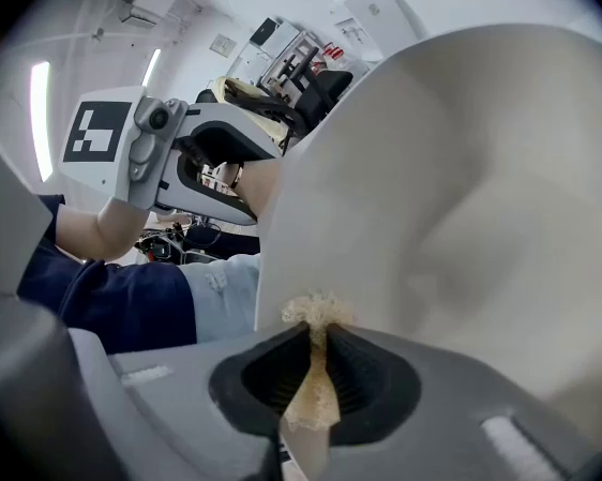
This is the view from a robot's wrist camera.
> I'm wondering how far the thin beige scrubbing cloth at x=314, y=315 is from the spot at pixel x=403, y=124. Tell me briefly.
~0.158 metres
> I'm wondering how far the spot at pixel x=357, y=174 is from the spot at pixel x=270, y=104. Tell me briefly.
~1.221 metres
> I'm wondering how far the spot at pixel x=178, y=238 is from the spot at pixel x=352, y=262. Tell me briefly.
~1.231 metres
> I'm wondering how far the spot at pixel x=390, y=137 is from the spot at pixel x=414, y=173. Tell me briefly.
~0.035 metres
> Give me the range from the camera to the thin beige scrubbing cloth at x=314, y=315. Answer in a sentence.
It's roughly 0.111 metres from the lens.
